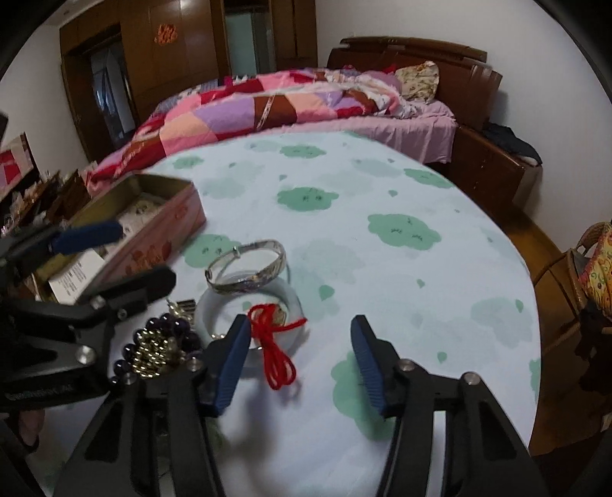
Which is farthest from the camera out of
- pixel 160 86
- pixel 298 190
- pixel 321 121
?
pixel 160 86

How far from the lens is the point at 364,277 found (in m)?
0.175

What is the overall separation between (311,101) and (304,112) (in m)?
0.105

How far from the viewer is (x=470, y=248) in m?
0.177

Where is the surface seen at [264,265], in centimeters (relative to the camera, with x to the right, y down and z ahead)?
(-2.8, 0.4, 19.1)

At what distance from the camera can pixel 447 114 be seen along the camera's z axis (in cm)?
106.5

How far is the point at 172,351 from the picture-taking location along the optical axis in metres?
0.121

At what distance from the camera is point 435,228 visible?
0.656 feet

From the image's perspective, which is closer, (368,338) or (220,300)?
(368,338)

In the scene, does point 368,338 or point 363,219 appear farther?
point 363,219

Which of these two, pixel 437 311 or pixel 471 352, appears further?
pixel 437 311

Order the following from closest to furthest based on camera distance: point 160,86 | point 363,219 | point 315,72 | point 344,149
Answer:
point 363,219, point 344,149, point 315,72, point 160,86

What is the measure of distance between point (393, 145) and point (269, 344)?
46.12 inches

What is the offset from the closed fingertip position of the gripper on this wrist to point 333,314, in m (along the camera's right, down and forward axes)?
(0.023, 0.000, 0.027)

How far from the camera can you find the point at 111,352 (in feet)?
0.448

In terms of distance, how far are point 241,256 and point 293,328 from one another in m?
0.090

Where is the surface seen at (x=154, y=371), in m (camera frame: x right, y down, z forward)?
(-0.089, 0.068, 0.113)

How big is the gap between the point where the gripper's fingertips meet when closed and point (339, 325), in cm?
3.4

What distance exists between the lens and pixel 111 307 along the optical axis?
7.4cm

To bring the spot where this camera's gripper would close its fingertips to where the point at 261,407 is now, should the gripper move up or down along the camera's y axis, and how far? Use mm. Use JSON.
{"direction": "down", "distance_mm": 49}

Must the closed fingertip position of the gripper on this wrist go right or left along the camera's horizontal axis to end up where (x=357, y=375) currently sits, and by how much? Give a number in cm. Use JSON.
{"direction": "right", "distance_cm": 3.4}

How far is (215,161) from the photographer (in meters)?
0.327

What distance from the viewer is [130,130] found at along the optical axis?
3235 millimetres

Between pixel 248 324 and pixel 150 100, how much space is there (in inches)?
135.07

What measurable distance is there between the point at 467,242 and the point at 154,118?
66.23 inches

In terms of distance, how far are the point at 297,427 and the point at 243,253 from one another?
5.70 inches

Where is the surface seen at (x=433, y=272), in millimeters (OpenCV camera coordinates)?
(110, 9, 169)
